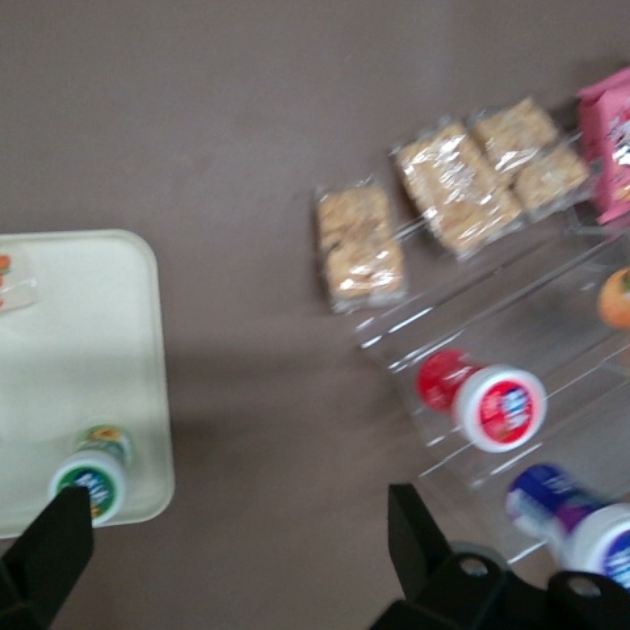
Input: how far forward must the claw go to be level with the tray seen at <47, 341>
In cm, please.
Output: Approx. 28.6 cm.
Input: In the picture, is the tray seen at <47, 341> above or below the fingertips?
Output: Above.
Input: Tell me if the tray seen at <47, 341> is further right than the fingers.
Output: Nope
